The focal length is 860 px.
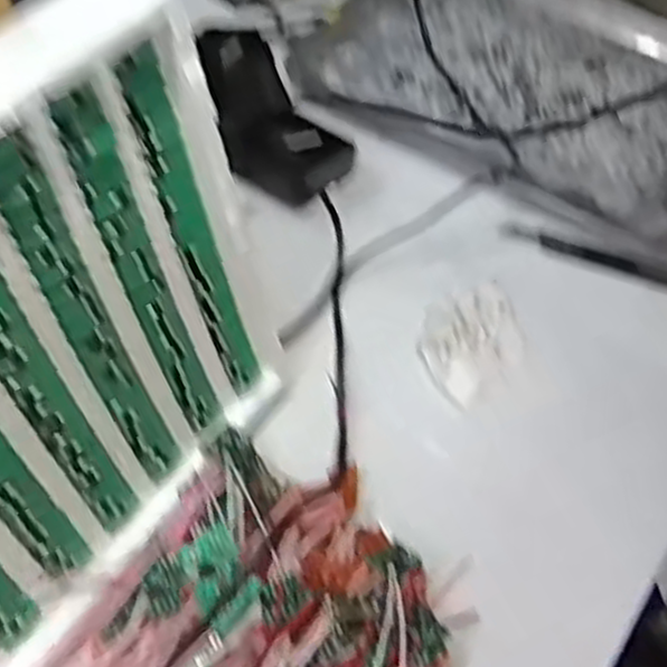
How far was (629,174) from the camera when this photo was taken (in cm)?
64.8

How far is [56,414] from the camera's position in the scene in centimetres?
38.3

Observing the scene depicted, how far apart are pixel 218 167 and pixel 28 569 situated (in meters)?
0.199

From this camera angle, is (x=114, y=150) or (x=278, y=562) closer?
(x=114, y=150)

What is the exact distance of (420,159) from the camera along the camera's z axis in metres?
0.623

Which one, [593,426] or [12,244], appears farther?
[593,426]

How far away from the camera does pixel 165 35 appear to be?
0.342 meters

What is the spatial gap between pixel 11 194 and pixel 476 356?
0.303m

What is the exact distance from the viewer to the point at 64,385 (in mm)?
381

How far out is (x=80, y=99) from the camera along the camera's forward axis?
0.324 m

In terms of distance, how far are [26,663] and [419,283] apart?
0.305m

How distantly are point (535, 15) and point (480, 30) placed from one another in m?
0.062

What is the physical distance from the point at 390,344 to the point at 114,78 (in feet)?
0.819

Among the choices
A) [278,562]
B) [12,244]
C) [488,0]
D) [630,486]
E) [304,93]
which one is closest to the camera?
[12,244]

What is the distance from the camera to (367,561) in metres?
0.415

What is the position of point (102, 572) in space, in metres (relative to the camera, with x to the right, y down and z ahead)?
(-0.111, 0.114, 0.427)

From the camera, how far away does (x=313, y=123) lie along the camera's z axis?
0.629m

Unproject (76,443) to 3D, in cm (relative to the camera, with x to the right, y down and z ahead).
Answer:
(-11.6, 4.9, 39.9)

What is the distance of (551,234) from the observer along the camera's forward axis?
601 mm

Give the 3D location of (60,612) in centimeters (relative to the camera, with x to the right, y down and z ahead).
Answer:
(-12.8, 13.1, 42.0)

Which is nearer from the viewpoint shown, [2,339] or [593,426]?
[2,339]

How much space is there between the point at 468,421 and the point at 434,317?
0.073 metres

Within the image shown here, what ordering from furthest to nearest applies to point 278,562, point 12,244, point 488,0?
point 488,0 → point 278,562 → point 12,244
